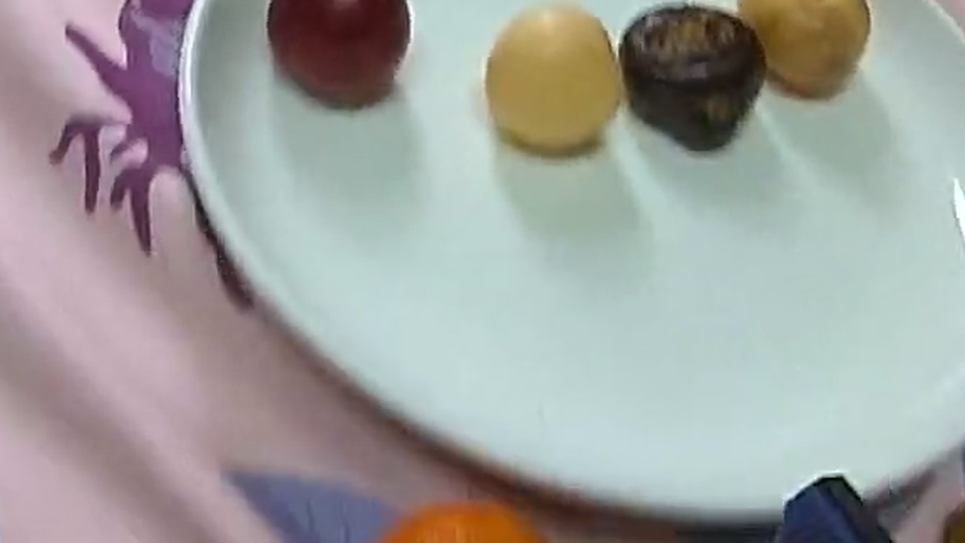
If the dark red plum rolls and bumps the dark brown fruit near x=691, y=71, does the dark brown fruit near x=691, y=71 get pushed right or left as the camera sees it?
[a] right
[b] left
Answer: a
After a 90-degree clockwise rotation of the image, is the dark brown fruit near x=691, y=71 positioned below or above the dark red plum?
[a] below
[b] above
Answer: a
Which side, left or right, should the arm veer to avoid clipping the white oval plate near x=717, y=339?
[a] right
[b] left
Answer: b
